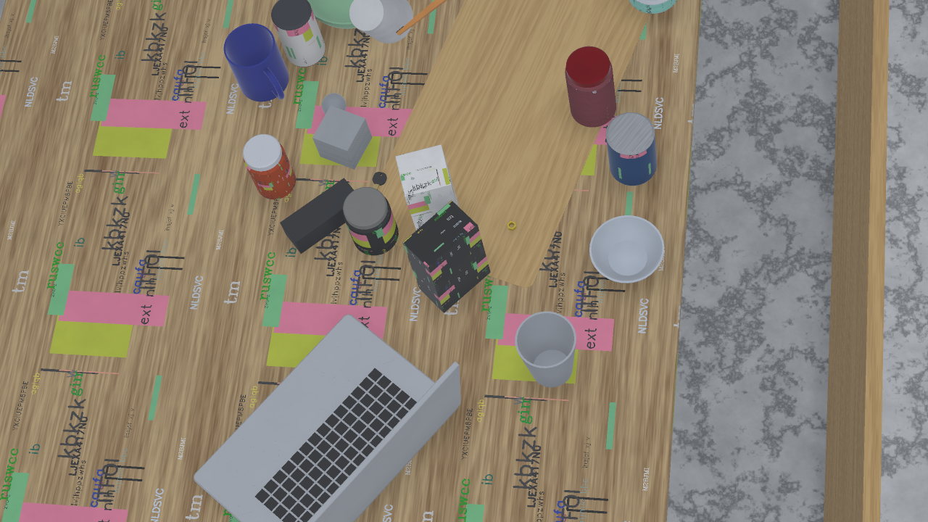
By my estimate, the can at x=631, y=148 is 9.0 feet from the camera.
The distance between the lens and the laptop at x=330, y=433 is 9.0 feet.
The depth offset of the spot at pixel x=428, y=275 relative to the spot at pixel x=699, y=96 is -3.1 feet.
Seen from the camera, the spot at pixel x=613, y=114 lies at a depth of 9.5 feet.
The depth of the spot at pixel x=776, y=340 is 11.2 feet.
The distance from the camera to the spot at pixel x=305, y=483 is 8.9 feet.
